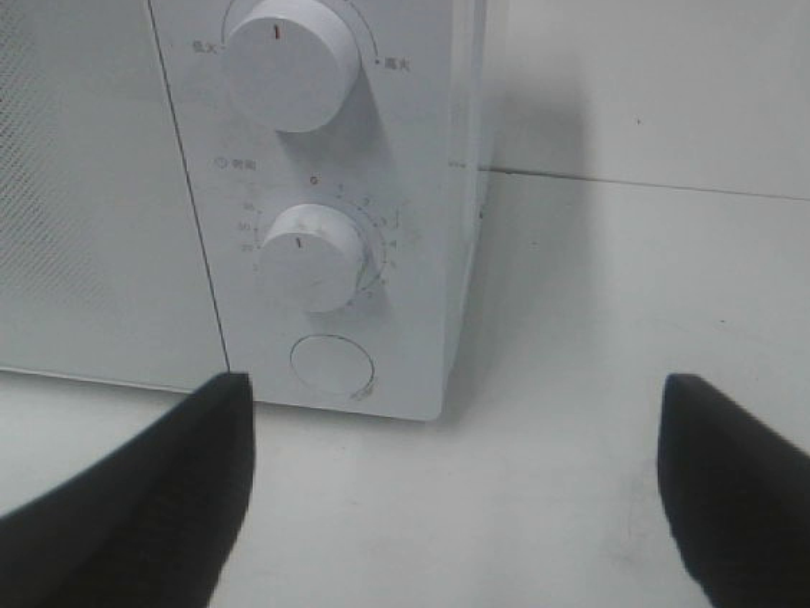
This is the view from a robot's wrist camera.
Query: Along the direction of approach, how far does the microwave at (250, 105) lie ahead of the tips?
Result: The microwave at (250, 105) is 4.6 in ahead.
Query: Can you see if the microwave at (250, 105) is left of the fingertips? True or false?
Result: true
